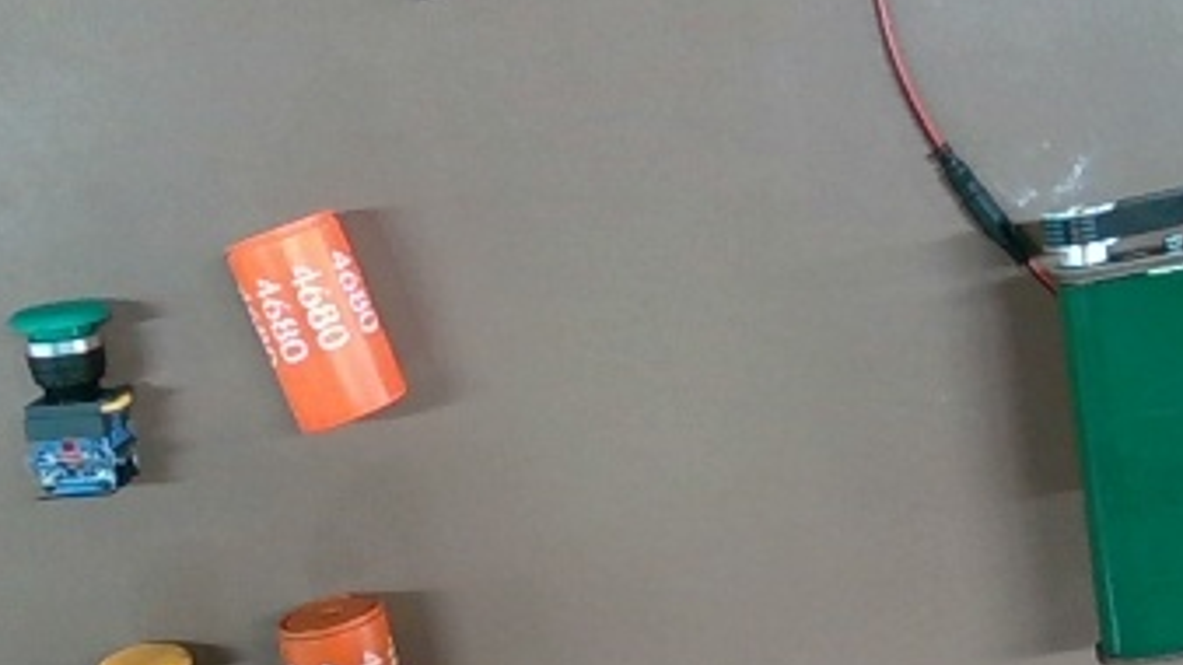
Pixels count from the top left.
1. how long the orange cylinder at column 306, row 292 is?
[A] 3.1 inches
[B] 1.6 inches
[C] 0.8 inches
[A] 3.1 inches
2. Tell me the width of the orange cylinder at column 306, row 292 in the real world.
[A] 3.7 inches
[B] 1.8 inches
[B] 1.8 inches
3. Need depth of the orange cylinder at column 306, row 292 from the camera.
[A] 20.8 inches
[B] 37.5 inches
[A] 20.8 inches
